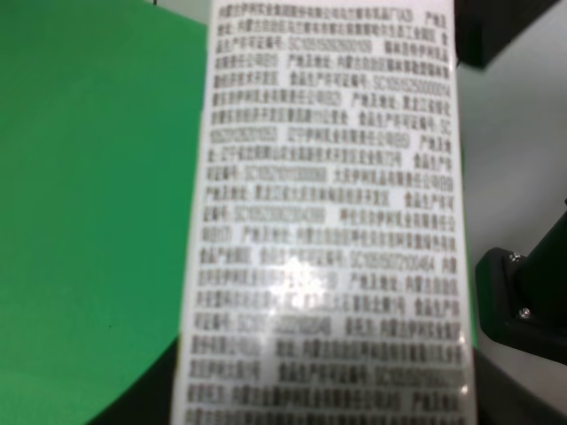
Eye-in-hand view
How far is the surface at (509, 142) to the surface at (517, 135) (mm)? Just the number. 10
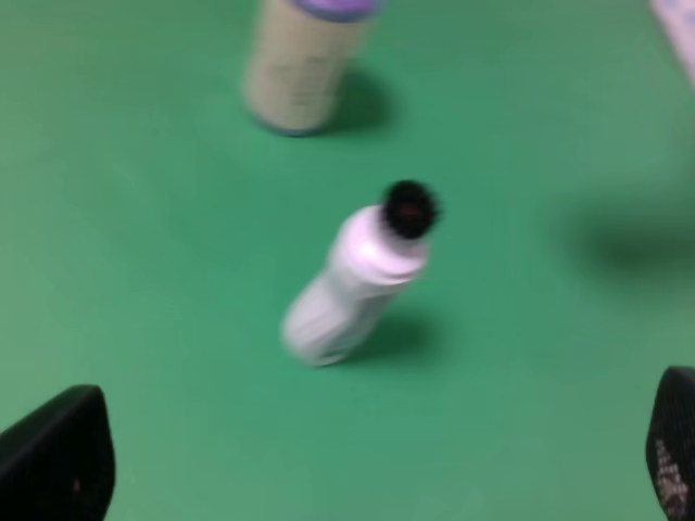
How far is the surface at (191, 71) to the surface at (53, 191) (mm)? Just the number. 130
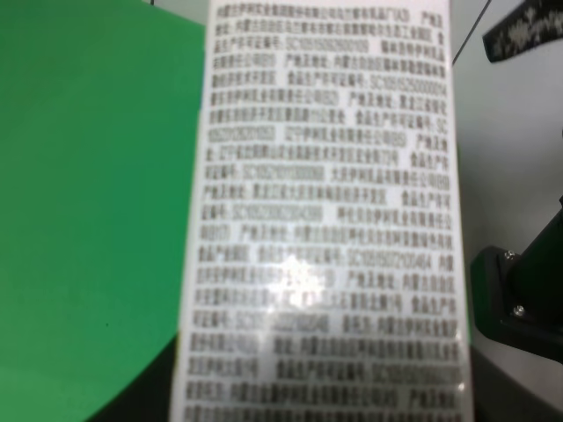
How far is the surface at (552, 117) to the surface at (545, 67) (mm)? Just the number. 49
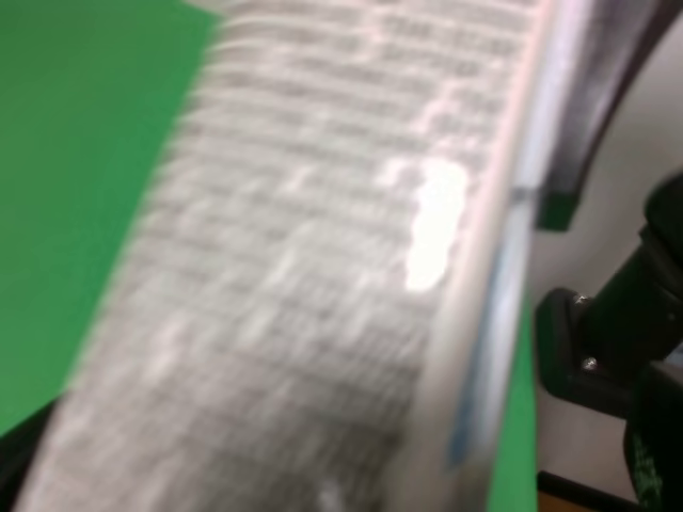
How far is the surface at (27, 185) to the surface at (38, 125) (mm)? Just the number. 60
